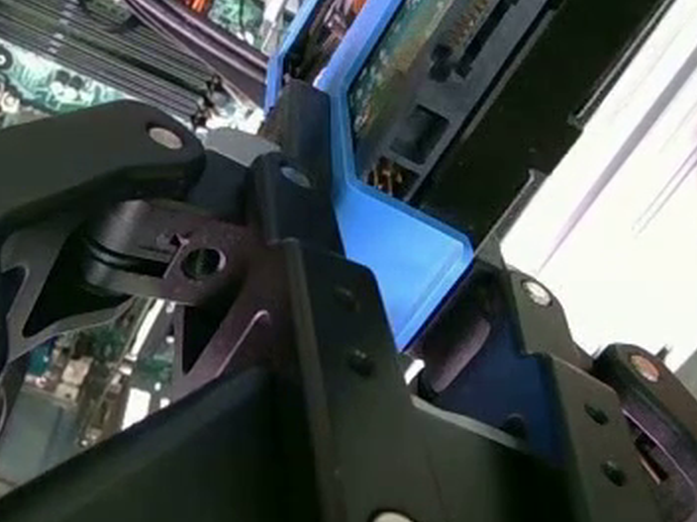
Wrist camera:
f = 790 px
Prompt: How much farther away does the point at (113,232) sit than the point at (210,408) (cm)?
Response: 2.4 cm.

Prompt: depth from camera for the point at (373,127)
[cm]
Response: 13.6 cm.

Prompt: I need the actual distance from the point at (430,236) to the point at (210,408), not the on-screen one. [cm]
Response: 5.8 cm.

